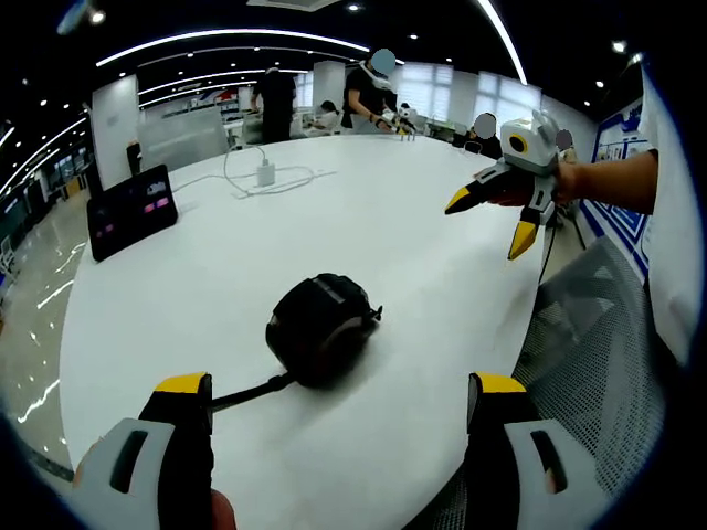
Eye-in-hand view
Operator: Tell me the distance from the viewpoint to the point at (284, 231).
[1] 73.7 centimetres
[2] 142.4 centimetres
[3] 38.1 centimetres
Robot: 3
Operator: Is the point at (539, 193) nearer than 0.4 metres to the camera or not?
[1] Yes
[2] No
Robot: 1
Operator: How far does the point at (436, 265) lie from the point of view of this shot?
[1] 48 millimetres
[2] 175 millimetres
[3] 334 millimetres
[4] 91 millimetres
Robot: 3
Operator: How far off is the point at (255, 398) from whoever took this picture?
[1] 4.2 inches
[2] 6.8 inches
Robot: 2
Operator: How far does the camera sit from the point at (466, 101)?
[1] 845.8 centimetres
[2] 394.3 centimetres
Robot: 2
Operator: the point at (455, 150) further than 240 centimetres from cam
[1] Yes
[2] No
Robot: 2
